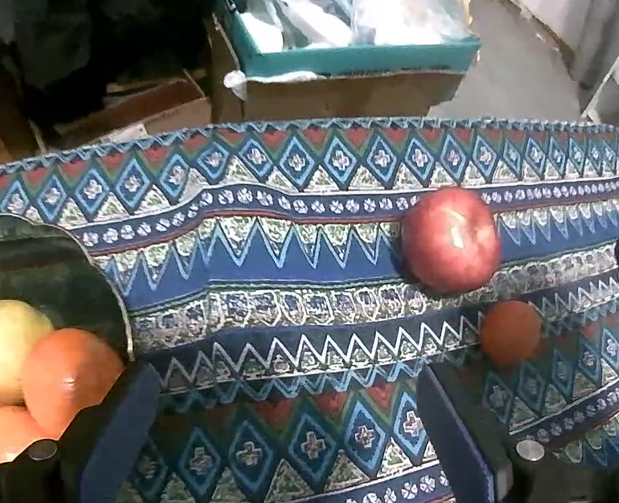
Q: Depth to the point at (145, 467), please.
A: 20.4 cm
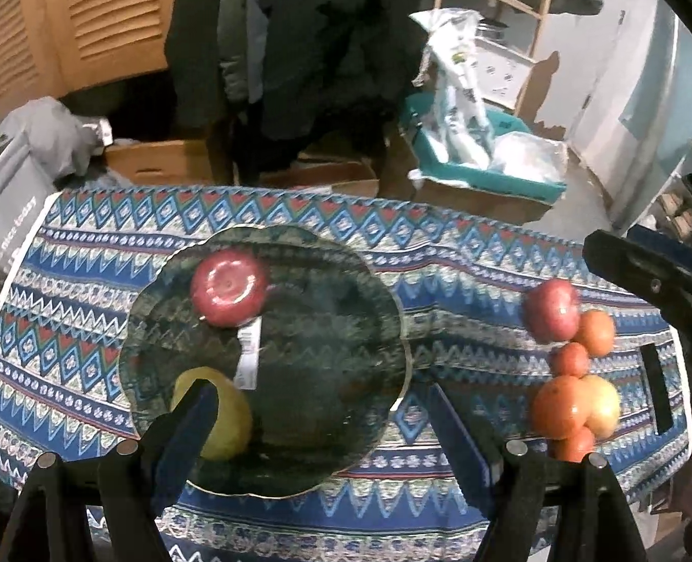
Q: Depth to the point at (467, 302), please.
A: 31.2 cm
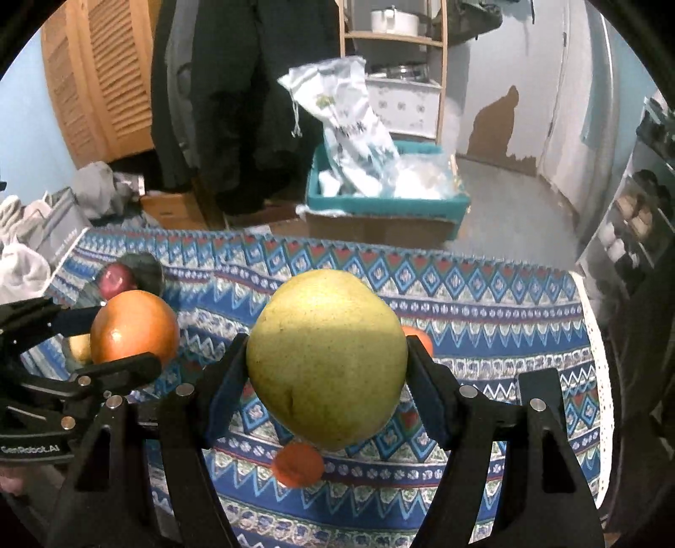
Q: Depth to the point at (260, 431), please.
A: 22.8 cm
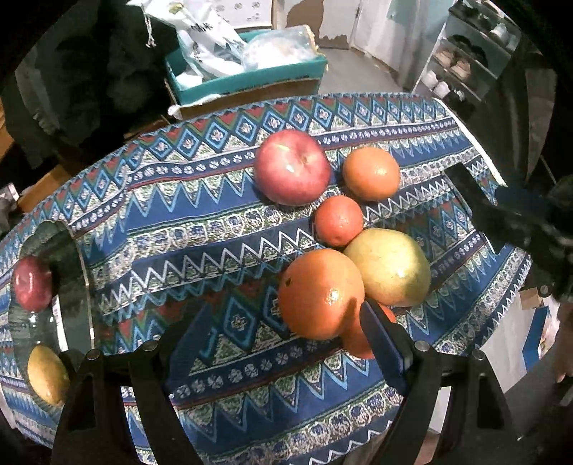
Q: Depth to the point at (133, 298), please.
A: 16.0 cm
